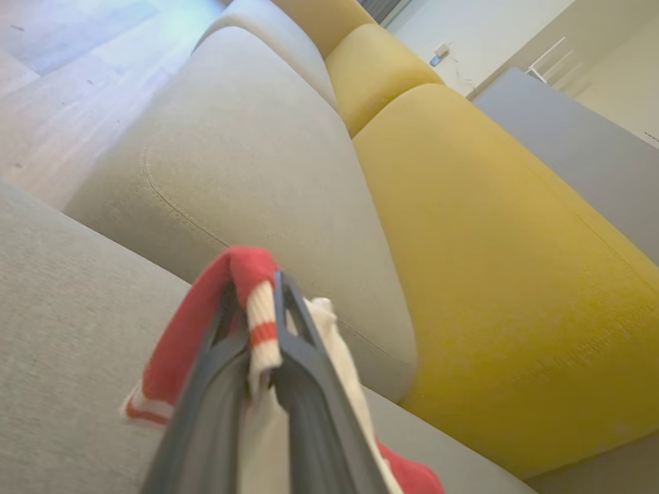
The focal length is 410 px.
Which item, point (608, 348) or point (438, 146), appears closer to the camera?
point (608, 348)

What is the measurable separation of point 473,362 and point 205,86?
2.151ft

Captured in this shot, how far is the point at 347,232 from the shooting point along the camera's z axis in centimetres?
73.6

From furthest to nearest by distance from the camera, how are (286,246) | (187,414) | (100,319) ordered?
1. (286,246)
2. (100,319)
3. (187,414)

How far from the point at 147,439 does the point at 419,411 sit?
57.1 cm

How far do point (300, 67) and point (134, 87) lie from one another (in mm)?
614

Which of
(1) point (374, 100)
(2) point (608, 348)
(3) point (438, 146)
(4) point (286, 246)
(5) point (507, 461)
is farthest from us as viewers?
(1) point (374, 100)

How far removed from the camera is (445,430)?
2.270 feet

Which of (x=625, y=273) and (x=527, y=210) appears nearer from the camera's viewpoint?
(x=625, y=273)

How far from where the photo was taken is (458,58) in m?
1.98

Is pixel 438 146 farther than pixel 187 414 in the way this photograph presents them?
Yes

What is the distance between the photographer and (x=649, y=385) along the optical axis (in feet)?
2.09

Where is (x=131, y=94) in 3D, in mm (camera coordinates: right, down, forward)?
(-616, -481, 1186)

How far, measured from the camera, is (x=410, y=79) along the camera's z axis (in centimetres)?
154.2

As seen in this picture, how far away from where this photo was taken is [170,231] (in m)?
0.44

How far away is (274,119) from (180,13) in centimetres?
177.8

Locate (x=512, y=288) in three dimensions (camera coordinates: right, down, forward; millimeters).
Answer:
(291, 68, 710)

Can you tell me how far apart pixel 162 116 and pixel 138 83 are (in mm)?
890

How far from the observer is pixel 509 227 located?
0.79 m

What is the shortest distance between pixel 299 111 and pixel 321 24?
5.633ft

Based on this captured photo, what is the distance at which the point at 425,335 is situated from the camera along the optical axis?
761mm

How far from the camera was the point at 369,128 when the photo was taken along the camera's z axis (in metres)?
1.48

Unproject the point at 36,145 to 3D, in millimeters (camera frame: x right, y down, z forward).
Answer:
(-615, -218, 763)
